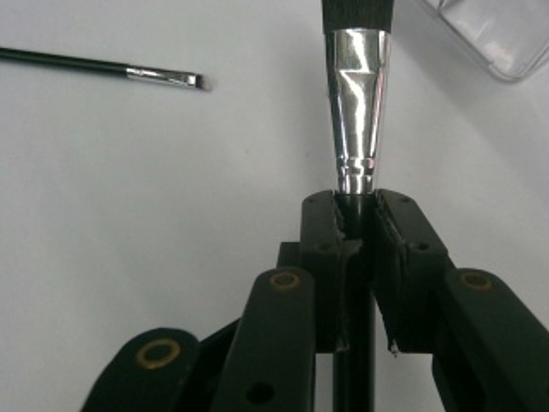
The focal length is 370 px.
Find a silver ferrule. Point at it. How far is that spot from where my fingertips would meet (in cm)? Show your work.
Where the fingertips would meet: at (349, 234), depth ≈ 11.2 cm
Silver ferrule: at (357, 47), depth ≈ 9.1 cm
Forward = object depth - fingertip depth = 9.1 - 11.2 = -2.1 cm
Right of the fingertips ≈ 0.0 cm
Down from the fingertips ≈ -4.7 cm
Total distance = √(forward² + right² + down²) = √((-2.1)² + 0.0² + (-4.7)²) = 5.1 cm
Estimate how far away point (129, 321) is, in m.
0.14
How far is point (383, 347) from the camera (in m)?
0.13
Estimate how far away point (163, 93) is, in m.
0.16
